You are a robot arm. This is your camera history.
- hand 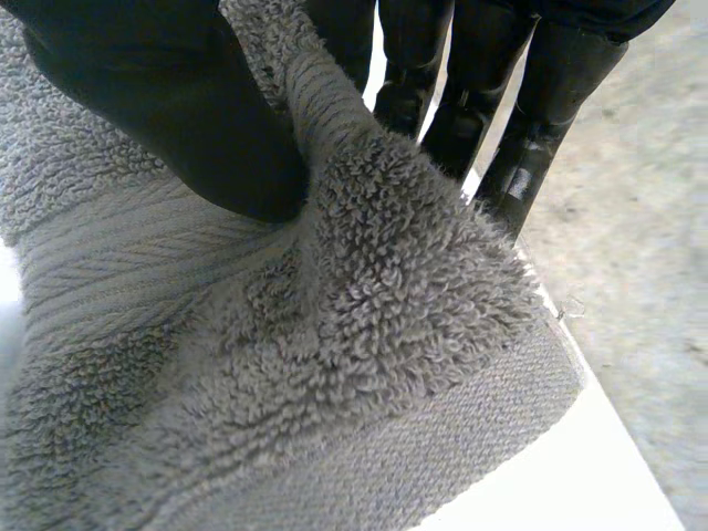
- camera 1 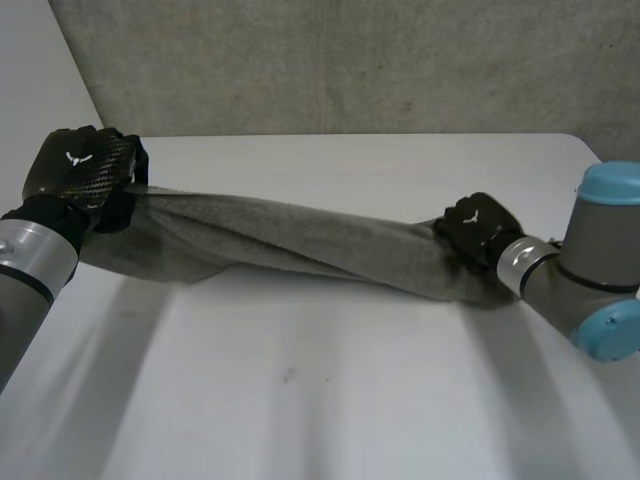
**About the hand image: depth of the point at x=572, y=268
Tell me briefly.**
Roughly 543 mm.

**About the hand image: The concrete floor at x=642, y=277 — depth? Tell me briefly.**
About 500 mm from the camera.

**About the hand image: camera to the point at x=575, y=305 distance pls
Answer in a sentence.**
I'd say 544 mm.

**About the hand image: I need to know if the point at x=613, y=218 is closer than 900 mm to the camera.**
yes

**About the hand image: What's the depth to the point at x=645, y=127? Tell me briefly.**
488 mm from the camera.

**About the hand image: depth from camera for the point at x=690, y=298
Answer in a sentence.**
It's 474 mm away.

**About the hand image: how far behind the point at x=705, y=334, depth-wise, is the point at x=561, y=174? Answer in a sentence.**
That's about 73 mm.

